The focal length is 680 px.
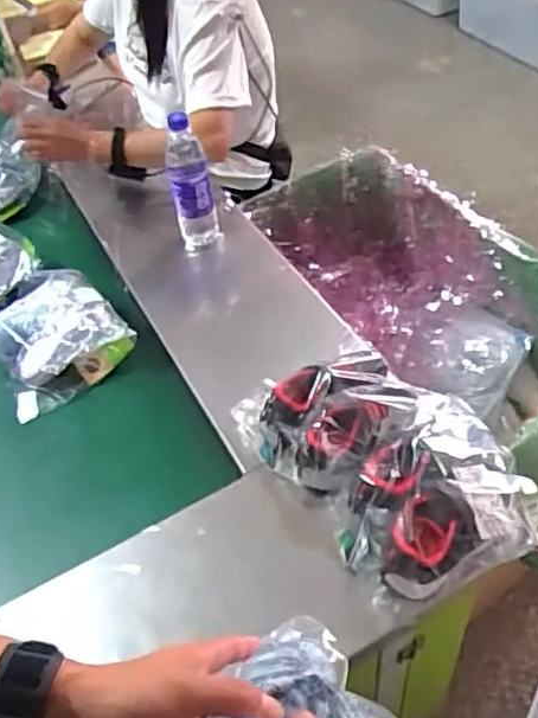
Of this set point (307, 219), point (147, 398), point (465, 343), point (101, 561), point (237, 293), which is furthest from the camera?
point (307, 219)

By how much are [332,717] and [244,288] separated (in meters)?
0.777

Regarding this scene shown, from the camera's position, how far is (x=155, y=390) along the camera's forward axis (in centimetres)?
95.8

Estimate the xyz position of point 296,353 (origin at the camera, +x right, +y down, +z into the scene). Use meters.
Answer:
(0.043, -0.008, 1.031)

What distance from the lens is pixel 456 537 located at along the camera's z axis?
2.285ft

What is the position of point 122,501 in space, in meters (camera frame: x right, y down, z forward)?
(-0.186, 0.181, 0.877)

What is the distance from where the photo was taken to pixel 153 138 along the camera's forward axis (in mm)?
1186

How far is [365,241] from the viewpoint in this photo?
150.9 centimetres

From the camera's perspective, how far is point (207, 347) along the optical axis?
3.810 ft

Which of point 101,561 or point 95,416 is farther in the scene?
point 95,416

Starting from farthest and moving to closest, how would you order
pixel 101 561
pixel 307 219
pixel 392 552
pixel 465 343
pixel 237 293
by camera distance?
pixel 307 219, pixel 465 343, pixel 237 293, pixel 101 561, pixel 392 552

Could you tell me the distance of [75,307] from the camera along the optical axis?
1.019 meters

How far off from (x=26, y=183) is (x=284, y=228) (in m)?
0.534

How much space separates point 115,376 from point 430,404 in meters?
0.492

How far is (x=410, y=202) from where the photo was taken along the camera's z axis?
1406 mm

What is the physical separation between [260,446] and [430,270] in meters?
0.713

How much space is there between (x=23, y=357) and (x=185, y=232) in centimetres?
33.8

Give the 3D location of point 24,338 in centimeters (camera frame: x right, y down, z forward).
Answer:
(-36.4, -3.1, 101.3)

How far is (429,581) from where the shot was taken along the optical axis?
70.6 centimetres

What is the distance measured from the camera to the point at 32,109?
1.266 meters

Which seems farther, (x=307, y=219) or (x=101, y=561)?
(x=307, y=219)

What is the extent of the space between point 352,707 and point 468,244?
1019 mm
